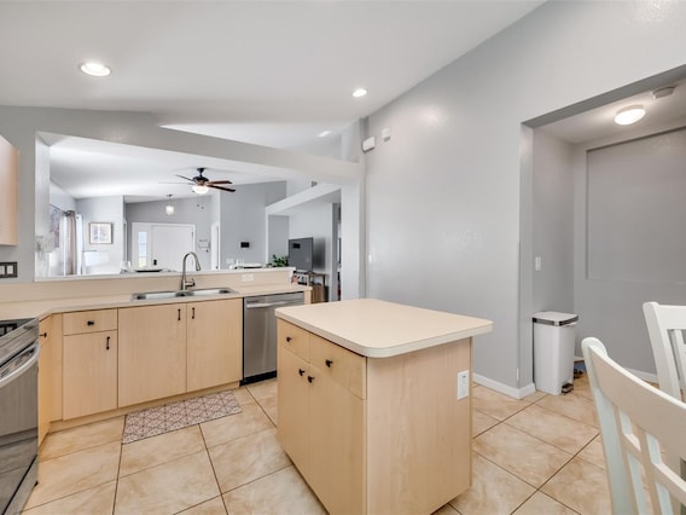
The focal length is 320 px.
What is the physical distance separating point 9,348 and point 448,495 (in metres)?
2.03

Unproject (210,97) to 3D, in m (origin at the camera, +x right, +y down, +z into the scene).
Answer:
(-1.23, -1.50, 3.00)

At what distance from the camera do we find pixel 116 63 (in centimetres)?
226

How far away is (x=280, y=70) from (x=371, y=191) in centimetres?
189

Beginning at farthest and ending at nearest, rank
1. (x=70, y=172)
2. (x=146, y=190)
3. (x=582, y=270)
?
1. (x=146, y=190)
2. (x=70, y=172)
3. (x=582, y=270)

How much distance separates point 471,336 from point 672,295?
8.67 feet

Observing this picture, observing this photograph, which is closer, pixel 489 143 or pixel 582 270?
pixel 489 143

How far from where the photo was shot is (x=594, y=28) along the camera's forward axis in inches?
79.8

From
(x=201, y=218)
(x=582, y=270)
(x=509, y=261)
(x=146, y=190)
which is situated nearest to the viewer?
(x=509, y=261)

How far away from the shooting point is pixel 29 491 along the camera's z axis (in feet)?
5.26

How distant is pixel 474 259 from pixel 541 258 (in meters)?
0.64

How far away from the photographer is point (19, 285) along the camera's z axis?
8.10ft

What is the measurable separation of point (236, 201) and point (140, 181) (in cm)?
224

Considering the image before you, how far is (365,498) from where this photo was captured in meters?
1.17

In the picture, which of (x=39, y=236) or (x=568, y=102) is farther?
(x=39, y=236)

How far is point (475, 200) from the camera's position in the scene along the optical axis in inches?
112

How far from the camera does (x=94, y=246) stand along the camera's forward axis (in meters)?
7.53

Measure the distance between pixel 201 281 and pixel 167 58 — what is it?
1894 mm

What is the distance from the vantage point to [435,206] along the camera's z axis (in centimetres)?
324

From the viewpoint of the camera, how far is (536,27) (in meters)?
2.36

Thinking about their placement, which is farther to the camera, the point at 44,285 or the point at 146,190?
the point at 146,190

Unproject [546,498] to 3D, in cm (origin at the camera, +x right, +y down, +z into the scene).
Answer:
(100, 118, 151)

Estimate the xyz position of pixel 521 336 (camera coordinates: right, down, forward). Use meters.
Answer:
(1.47, 0.65, 2.56)
